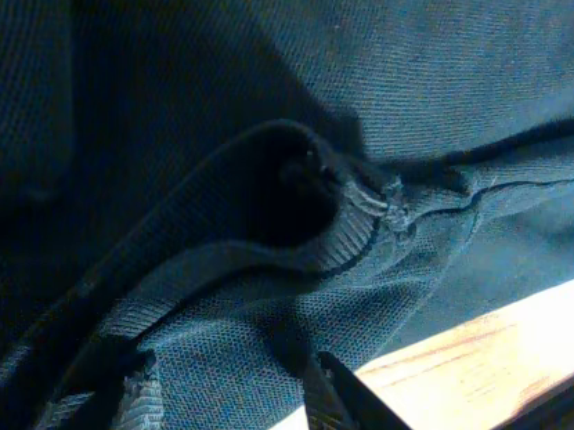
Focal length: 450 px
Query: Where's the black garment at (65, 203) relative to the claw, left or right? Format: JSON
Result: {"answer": "left"}
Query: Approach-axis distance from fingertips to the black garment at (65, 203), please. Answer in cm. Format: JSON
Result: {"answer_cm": 0.8}
